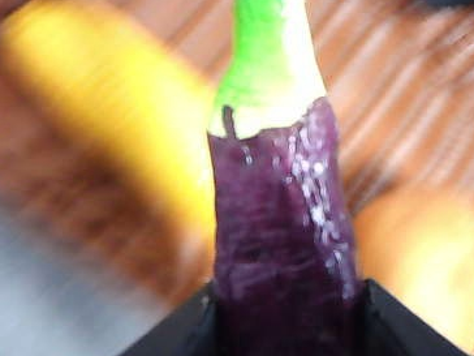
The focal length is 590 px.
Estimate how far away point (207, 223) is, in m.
0.282
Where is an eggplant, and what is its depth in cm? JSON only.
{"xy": [288, 290], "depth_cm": 11.0}
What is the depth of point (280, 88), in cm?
10.7
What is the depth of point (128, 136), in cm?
26.9
